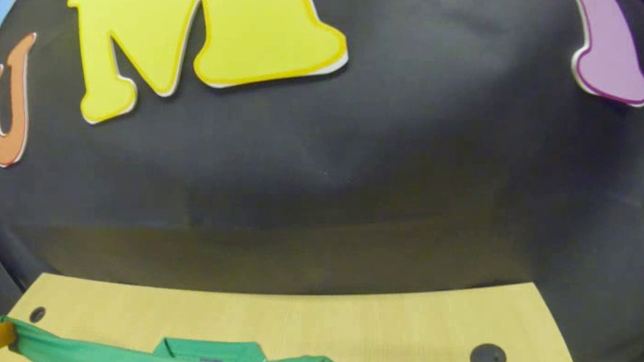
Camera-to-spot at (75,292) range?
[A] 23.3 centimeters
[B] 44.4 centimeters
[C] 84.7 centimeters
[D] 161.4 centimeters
B
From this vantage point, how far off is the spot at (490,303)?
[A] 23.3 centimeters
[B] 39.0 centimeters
B
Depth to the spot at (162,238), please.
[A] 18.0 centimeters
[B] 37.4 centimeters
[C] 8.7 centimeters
B
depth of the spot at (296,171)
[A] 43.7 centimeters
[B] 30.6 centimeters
B
